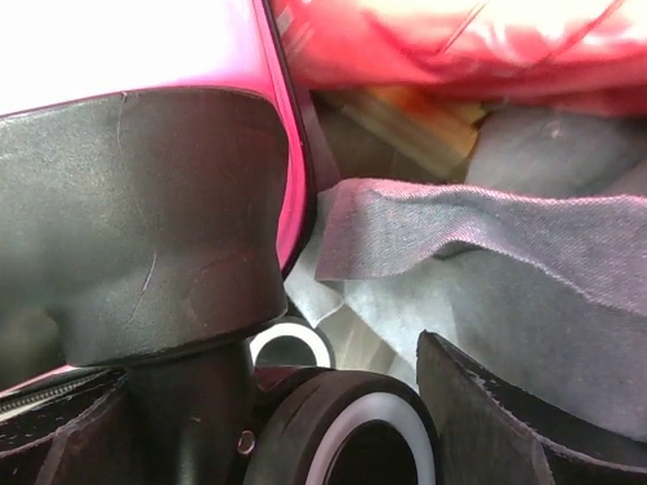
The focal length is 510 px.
> Work out how far the gripper fingertips are from the wheel at (355, 477). Use inches.
The gap is 2.1 inches.
